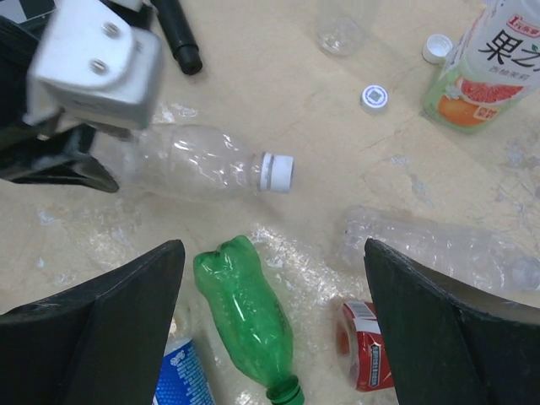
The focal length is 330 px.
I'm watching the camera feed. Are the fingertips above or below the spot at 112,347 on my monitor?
Above.
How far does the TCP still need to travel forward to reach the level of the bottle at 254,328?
1.8 cm.
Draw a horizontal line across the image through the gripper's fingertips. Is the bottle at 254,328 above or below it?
Below.
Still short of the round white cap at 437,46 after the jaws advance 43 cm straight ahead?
Nope.
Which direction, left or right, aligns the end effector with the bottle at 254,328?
Left.
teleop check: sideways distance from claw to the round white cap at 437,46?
19.3 cm right.
